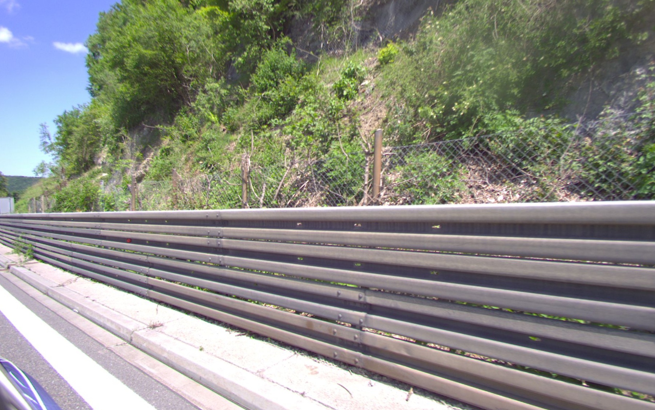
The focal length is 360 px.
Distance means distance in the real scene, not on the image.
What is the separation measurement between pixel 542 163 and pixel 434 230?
3.78 meters

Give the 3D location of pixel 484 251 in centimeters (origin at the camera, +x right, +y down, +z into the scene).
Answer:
(99, 28, 230)

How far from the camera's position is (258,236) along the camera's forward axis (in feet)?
11.7

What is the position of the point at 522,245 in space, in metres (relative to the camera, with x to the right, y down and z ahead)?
(1.13, 0.23, 2.12)

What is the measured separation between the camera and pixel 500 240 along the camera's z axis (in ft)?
7.17

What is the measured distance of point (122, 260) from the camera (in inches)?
283

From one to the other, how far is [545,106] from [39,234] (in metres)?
12.7

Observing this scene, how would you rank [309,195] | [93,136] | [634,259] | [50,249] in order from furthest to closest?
1. [93,136]
2. [50,249]
3. [309,195]
4. [634,259]

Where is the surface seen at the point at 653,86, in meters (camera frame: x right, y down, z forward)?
(3.59, -1.26, 4.08)

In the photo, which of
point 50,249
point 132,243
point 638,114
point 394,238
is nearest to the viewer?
point 394,238

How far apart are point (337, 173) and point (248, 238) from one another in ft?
11.4

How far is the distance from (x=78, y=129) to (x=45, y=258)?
39347mm

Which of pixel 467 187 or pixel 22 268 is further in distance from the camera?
pixel 22 268

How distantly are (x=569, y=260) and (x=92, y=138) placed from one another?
162 ft

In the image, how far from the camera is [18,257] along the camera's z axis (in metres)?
11.6

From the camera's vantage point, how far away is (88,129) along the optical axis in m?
42.1

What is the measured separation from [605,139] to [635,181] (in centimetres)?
70

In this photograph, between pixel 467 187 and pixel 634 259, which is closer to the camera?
pixel 634 259

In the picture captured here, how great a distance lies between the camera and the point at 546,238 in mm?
2035

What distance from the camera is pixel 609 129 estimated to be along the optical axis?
5211 millimetres

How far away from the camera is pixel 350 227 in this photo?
2937mm

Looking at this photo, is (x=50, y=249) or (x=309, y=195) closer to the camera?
(x=309, y=195)

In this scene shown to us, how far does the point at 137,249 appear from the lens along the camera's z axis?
5519mm
